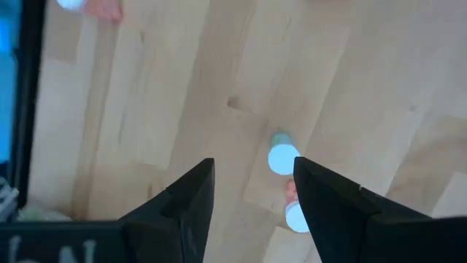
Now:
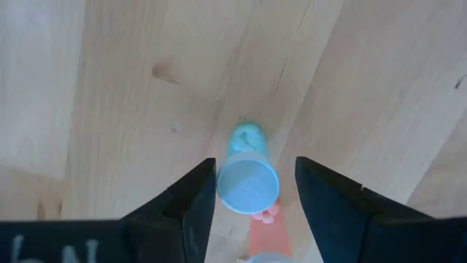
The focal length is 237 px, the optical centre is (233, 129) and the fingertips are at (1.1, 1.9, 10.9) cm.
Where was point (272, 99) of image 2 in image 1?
[298, 117]
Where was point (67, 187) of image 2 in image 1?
[168, 174]
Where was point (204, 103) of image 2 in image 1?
[257, 120]
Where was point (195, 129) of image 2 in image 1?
[250, 137]
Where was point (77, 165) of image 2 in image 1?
[176, 160]
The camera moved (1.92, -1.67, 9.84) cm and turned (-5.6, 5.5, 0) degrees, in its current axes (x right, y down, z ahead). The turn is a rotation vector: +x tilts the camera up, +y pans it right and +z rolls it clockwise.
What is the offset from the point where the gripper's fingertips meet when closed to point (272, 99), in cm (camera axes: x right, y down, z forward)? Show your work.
Match in image 1: (298, 117)
Lens distortion: small
Corrected for the turn = (298, 117) rotated by (5.6, -5.5, 0) degrees = (275, 94)
Disparity in y = 94 - 99 = -5 px, too small to triangulate
Depth ~ 14.4 cm
Right of the camera = (x - centre x) * depth / focal length = (272 - 233) * 14.4 / 237 = 2.4 cm
Down from the camera = (y - centre y) * depth / focal length = (99 - 129) * 14.4 / 237 = -1.8 cm
From the fingertips = (right, down, depth) - fingertips = (2.4, -1.8, 14.4) - (1.1, 1.9, 10.9) = (1.3, -3.7, 3.5) cm
Would closing now pinch that exact spot? no
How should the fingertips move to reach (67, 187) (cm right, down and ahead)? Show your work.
Match in image 1: (168, 174)
Lens distortion: small
Corrected for the turn = (168, 174) rotated by (5.6, -5.5, 0) degrees = (144, 151)
Disparity in x = 144 - 67 = 77 px
Pixels from centre = 144 - 233 = -89 px
Depth = (focal length * move right - pixels from centre * move ahead) / disparity = (237 * 1.92 - (-89) * 9.84) / 77 = (455.04 - (-875.76)) / 77 = 1330.8 / 77 = 17.3 cm
Right of the camera ~ -12.3 cm
Down from the camera ~ 4.3 cm
From the fingertips = (right, down, depth) - fingertips = (-12.3, 4.3, 17.3) - (1.1, 1.9, 10.9) = (-13.4, 2.4, 6.4) cm
Would closing now pinch that exact spot? no
